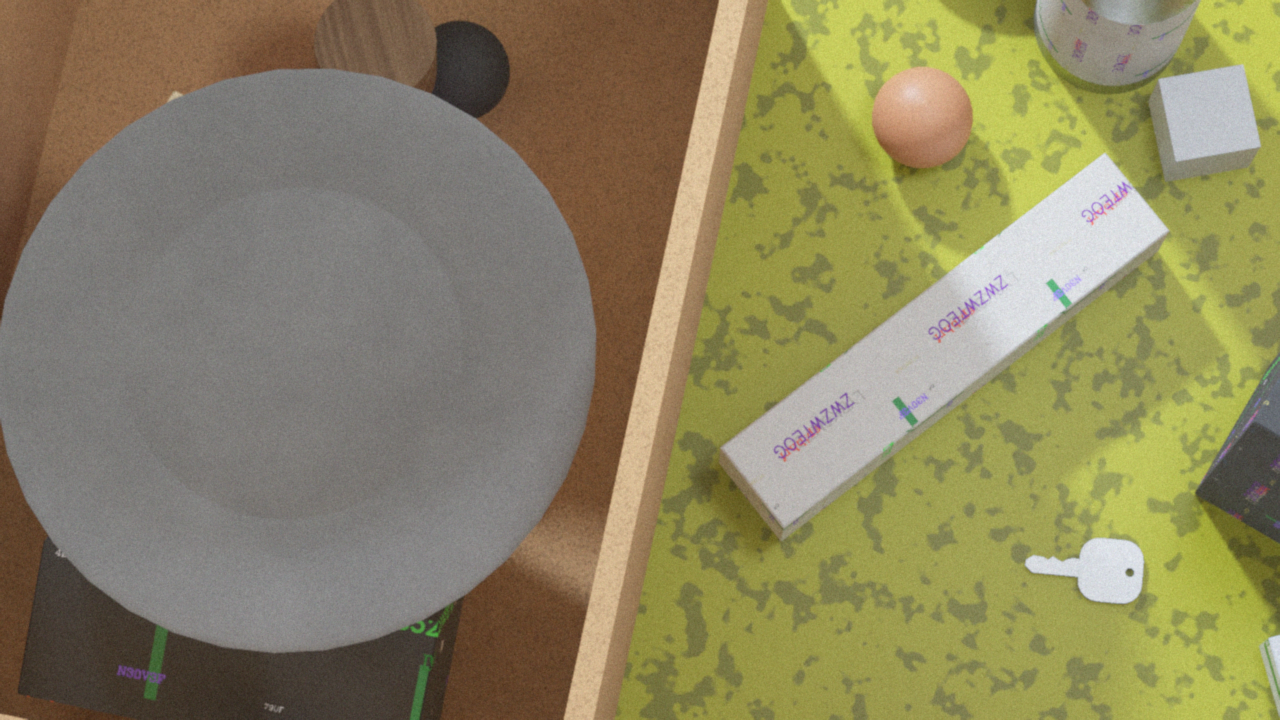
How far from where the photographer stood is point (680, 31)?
170.0 centimetres

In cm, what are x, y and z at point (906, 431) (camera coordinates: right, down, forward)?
(11.0, 2.9, 162.9)

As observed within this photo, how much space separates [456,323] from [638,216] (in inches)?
8.29

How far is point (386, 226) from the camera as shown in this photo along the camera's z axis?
147.4 cm

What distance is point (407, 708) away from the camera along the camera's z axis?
1546 millimetres

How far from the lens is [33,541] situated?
1.659 metres

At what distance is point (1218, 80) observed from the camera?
1.660 meters

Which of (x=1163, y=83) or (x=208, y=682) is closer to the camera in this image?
(x=208, y=682)

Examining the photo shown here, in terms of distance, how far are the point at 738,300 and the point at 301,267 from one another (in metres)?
0.268

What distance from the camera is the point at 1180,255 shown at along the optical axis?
5.520 ft

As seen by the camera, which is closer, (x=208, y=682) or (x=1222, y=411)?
(x=208, y=682)

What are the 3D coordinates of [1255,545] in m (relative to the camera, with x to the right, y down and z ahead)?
(0.258, 0.078, 1.658)

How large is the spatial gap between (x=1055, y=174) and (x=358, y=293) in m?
0.357

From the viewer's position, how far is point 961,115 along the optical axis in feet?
5.439

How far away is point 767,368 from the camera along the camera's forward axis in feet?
5.493

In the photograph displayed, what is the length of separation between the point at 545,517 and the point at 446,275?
0.666 ft
